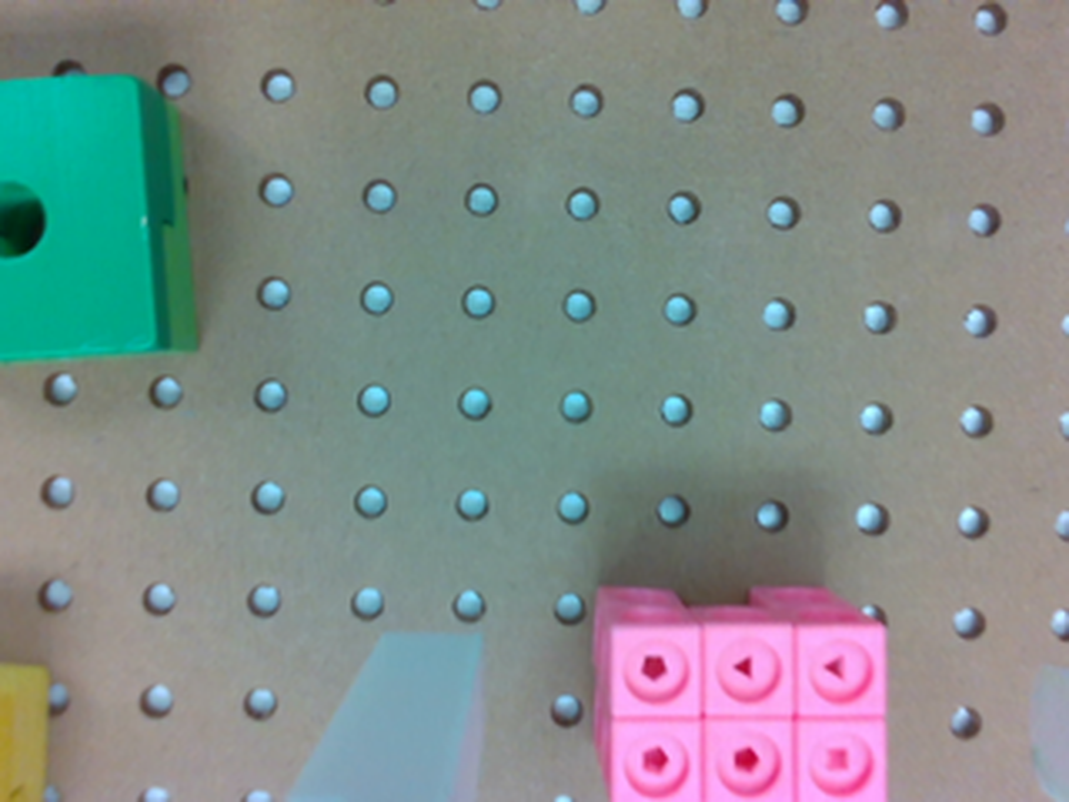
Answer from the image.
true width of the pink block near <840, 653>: 0.8 in
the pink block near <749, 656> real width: 0.7 in
